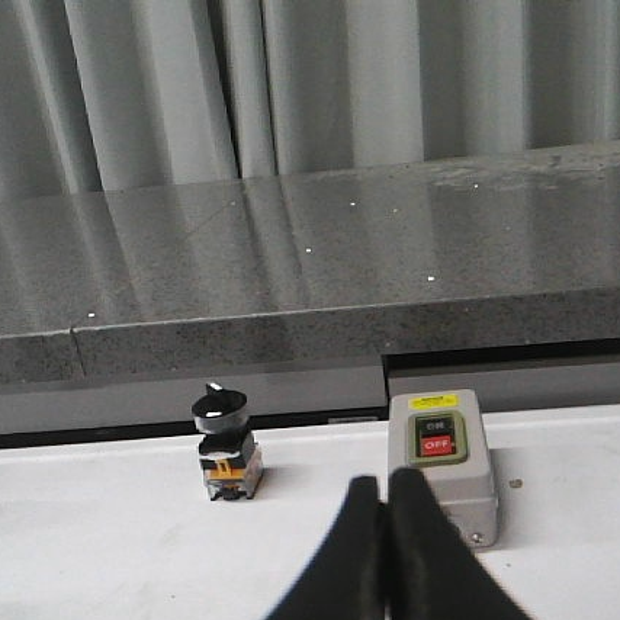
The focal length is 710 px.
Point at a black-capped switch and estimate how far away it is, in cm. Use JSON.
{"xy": [227, 443], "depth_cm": 45.0}
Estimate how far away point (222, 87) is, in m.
1.068
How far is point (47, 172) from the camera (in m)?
1.142
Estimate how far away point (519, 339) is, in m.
0.500
